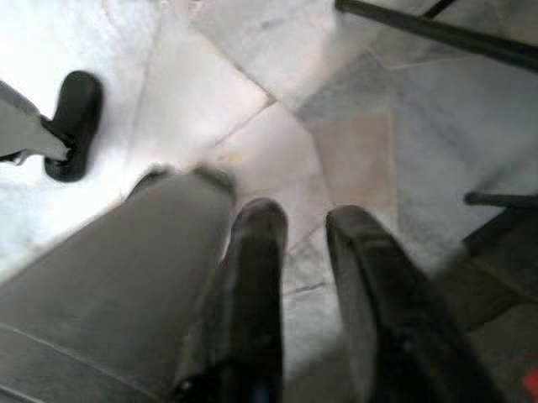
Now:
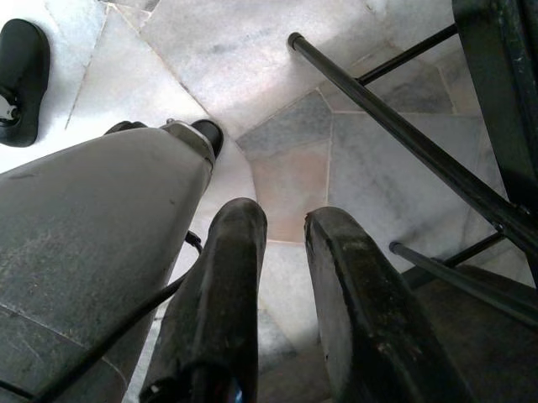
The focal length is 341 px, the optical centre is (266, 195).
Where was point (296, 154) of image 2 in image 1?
[356, 117]
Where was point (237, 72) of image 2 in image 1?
[288, 45]
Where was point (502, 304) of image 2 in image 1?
out of view
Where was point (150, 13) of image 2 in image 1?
[200, 2]
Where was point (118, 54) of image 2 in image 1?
[174, 46]
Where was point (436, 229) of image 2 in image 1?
[512, 174]
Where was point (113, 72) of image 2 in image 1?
[171, 65]
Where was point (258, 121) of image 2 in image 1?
[314, 90]
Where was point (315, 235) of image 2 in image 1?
on the gripper
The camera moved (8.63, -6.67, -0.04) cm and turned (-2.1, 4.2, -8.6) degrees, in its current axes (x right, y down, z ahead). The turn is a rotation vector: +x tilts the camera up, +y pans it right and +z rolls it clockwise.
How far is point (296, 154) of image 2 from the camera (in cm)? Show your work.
Match in image 1: (356, 117)
Lens distortion: small
Corrected for the turn = (356, 117) rotated by (2.1, -4.2, 8.6) degrees = (342, 118)
Shift in x = 342 - 296 = 46 px
Pixels from centre = 342 - 266 = 76 px
Depth = (focal length * move right - pixels from centre * move ahead) / shift = (341 * 8.63 - 76 * (-0.04)) / 46 = (2942.83 - (-3.04)) / 46 = 2945.87 / 46 = 64.0 cm
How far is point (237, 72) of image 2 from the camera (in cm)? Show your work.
Match in image 1: (288, 45)
Lens distortion: small
Corrected for the turn = (288, 45) rotated by (2.1, -4.2, 8.6) degrees = (287, 34)
Shift in x = 287 - 237 = 50 px
Pixels from centre = 287 - 266 = 21 px
Depth = (focal length * move right - pixels from centre * move ahead) / shift = (341 * 8.63 - 21 * (-0.04)) / 50 = (2942.83 - (-0.84)) / 50 = 2943.67 / 50 = 58.9 cm
